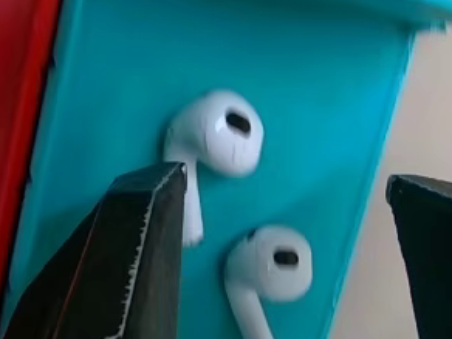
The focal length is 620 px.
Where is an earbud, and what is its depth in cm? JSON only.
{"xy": [267, 265], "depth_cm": 11.9}
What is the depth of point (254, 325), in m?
0.13
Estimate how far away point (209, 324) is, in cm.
12.6
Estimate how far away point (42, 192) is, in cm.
9.7
